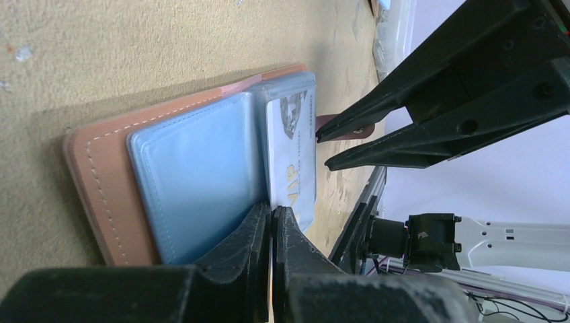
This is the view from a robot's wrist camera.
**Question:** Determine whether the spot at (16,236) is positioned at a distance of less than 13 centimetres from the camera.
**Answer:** Yes

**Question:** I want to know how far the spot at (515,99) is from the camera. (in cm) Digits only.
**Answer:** 13

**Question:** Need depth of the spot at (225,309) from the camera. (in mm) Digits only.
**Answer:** 48

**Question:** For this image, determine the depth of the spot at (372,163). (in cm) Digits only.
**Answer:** 19

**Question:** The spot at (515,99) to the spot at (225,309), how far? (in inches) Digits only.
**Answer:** 6

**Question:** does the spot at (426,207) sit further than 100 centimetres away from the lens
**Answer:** No

